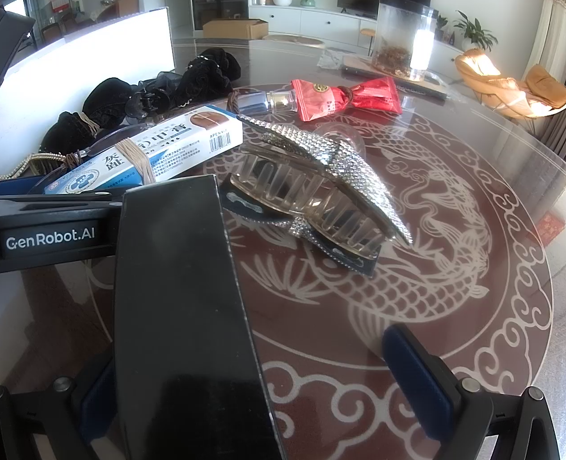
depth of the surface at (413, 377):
8 cm
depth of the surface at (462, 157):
22 cm
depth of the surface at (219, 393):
6 cm
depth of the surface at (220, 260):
9 cm
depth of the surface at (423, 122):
26 cm
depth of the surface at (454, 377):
7 cm
